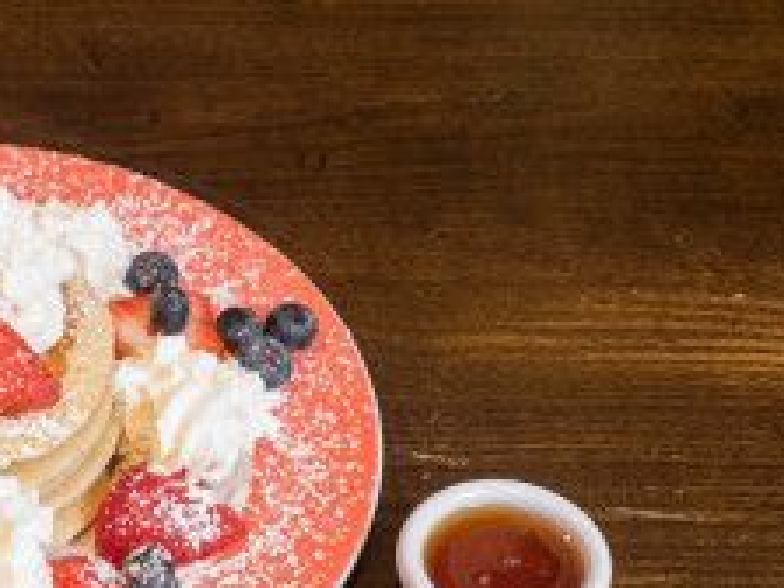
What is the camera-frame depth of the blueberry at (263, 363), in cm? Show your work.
Opposite edges: (244, 340), (290, 380)
Real span parallel to the image plane ≈ 2.0 cm
Span in pixels = √((290 - 244)² + (380 - 340)²) = 61 px
Focal length ≈ 3050 px
Distance = focal length · real span / span in pixels = 3050 · 2.0 / 61 = 100.0 cm
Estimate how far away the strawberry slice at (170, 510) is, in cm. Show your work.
Opposite edges: (95, 522), (243, 523)
Real span parallel to the image plane ≈ 4.6 cm
Span in pixels = √((243 - 95)² + (523 - 522)²) = 148 px
Distance = focal length · real span / span in pixels = 3050 · 4.6 / 148 = 94.8 cm
